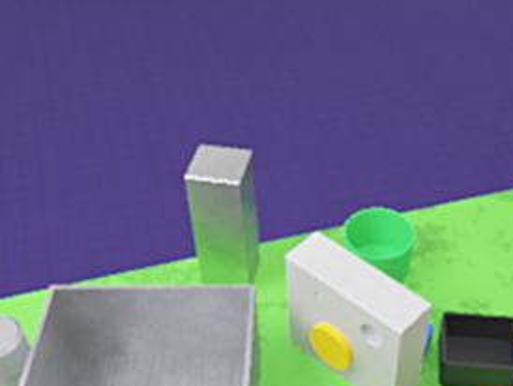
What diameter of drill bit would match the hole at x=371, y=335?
Approx. 1 inch.

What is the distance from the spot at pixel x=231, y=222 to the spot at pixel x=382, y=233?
Approx. 8 inches.

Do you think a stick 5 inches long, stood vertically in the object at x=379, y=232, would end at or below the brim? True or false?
False.

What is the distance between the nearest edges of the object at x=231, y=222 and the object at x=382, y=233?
Approx. 4 inches.

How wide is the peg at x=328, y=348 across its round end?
Approx. 2 inches.

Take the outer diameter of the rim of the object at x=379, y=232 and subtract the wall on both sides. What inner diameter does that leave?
Approx. 3 inches.

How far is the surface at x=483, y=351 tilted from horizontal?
Approx. 0°.

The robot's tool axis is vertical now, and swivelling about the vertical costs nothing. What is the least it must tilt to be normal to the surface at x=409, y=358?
Approx. 90°.

